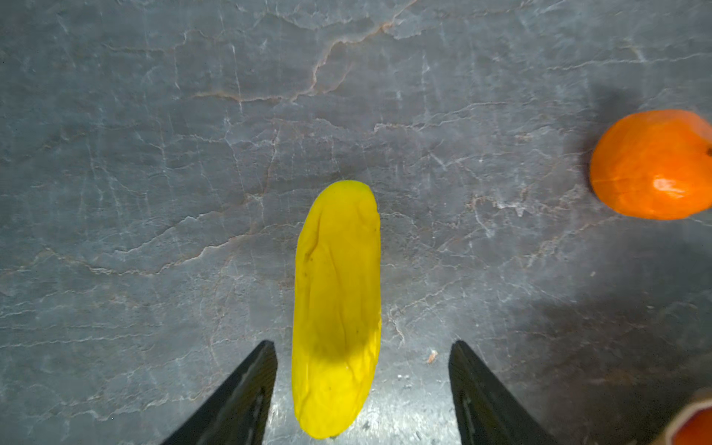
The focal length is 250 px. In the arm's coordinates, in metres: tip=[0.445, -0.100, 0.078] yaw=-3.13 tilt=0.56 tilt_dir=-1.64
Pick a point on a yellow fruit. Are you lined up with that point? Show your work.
Yellow fruit: pixel (338, 307)
Where the gripper would land: (355, 336)
Error right in the picture ≈ -0.008 m
Error up in the picture ≈ 0.013 m
Picture right, in the arm's axes = (cos(yaw), sin(yaw)) = (cos(-3.13), sin(-3.13)) = (-1.000, -0.012)
Picture up, in the arm's axes = (-sin(yaw), cos(yaw)) = (0.012, -1.000)
Move = error right × picture right + error up × picture up = -0.008 × (-1.000, -0.012) + 0.013 × (0.012, -1.000) = (0.008, -0.013) m
New position = tip + move = (0.445, -0.100) + (0.008, -0.013) = (0.453, -0.113) m
Distance to move = √(0.008² + (-0.013)²) = 0.015 m
Lined up (within 0.02 m)? 0.015 < 0.02, so yes
